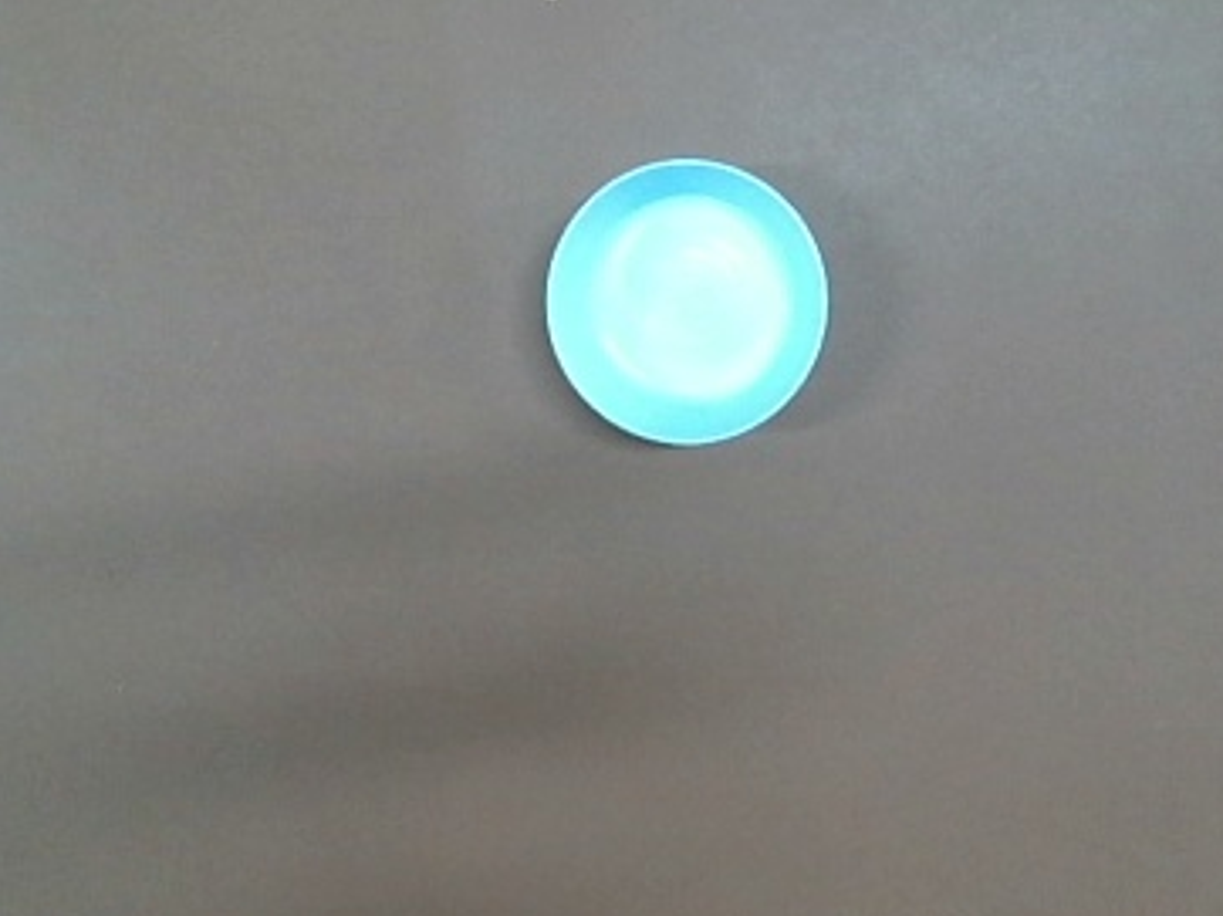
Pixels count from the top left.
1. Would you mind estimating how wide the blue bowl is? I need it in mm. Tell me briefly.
Just about 126 millimeters.
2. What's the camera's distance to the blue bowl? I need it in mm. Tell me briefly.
I'd say 598 millimeters.
